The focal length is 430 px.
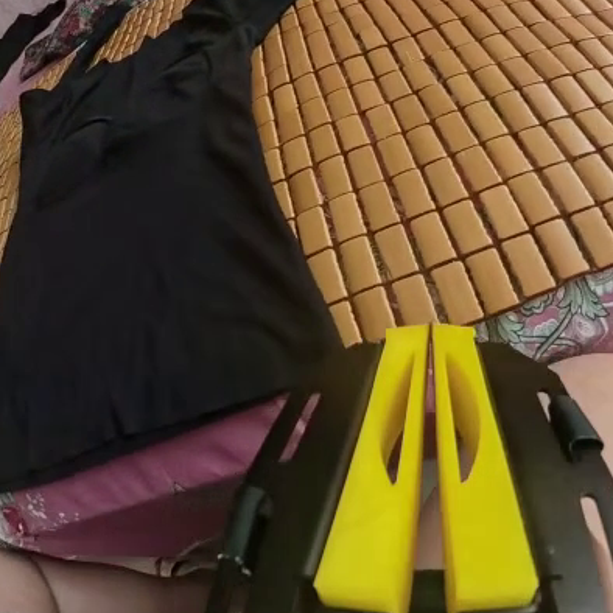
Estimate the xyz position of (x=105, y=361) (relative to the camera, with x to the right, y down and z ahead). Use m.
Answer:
(-0.159, 0.040, 0.328)

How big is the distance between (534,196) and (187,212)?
0.26m

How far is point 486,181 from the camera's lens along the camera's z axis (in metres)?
0.25

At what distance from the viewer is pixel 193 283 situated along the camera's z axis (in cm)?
31.5

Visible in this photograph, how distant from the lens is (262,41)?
44.2 centimetres

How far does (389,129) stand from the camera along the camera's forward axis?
302mm

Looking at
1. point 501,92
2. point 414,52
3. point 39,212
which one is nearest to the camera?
point 501,92

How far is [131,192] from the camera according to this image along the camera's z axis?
401mm

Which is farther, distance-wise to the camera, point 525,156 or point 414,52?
point 414,52

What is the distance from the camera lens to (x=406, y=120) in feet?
0.98

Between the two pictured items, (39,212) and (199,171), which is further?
(39,212)

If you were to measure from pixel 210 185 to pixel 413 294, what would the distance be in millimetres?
197

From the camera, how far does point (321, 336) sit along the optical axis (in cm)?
25.4

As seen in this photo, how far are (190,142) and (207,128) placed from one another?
0.066 ft

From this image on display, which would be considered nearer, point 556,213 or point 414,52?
point 556,213

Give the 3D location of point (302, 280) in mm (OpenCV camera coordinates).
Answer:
(-3, -16, 274)

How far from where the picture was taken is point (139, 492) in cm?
31.5

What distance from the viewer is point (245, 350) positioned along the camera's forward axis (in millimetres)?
274

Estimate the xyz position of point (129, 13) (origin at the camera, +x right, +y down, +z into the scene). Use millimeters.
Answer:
(-380, -563, 734)

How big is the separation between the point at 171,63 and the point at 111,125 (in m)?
0.11

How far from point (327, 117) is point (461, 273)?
180mm

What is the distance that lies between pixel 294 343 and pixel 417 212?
0.11 meters

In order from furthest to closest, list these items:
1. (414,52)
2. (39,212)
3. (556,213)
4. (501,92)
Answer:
(39,212), (414,52), (501,92), (556,213)
